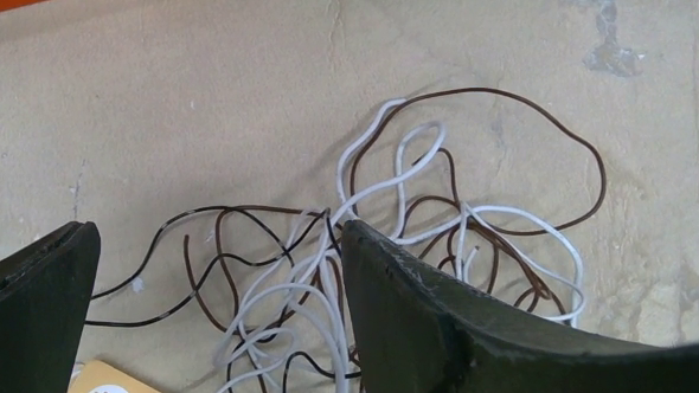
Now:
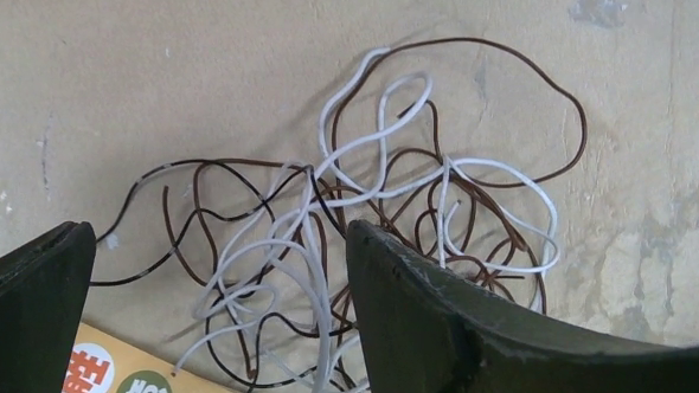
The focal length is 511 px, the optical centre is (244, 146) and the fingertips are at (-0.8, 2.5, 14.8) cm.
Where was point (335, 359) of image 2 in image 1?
out of view
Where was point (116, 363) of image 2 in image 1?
out of view
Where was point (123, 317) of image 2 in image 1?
[146, 360]
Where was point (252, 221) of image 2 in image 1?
[273, 267]
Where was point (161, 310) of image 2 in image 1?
[183, 354]
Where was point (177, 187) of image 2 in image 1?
[200, 232]
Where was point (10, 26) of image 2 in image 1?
[49, 82]
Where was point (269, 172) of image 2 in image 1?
[289, 219]
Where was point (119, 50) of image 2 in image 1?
[147, 103]
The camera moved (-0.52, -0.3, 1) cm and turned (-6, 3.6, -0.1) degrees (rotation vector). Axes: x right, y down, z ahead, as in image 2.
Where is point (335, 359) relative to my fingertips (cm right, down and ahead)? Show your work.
In image 1: out of view, so can't triangulate
Depth ≈ 22.3 cm
Right of the camera = (x - centre x) · depth / focal length = (335 - 244) · 22.3 / 511 = 4.0 cm
Down from the camera = (y - centre y) · depth / focal length = (359 - 146) · 22.3 / 511 = 9.3 cm
From the fingertips = (right, down, depth) - fingertips = (4.0, 9.3, 22.3) - (-0.8, 2.5, 14.8) = (4.8, 6.8, 7.5) cm
Would the fingertips close on that exact spot? no
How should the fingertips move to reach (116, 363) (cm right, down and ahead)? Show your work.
In image 1: out of view, so can't triangulate
Depth ≈ 19.7 cm
Right of the camera = (x - centre x) · depth / focal length = (116 - 244) · 19.7 / 511 = -4.9 cm
Down from the camera = (y - centre y) · depth / focal length = (363 - 146) · 19.7 / 511 = 8.4 cm
From the fingertips = (right, down, depth) - fingertips = (-4.9, 8.4, 19.7) - (-0.8, 2.5, 14.8) = (-4.1, 5.9, 4.9) cm
Would the fingertips close on that exact spot? no
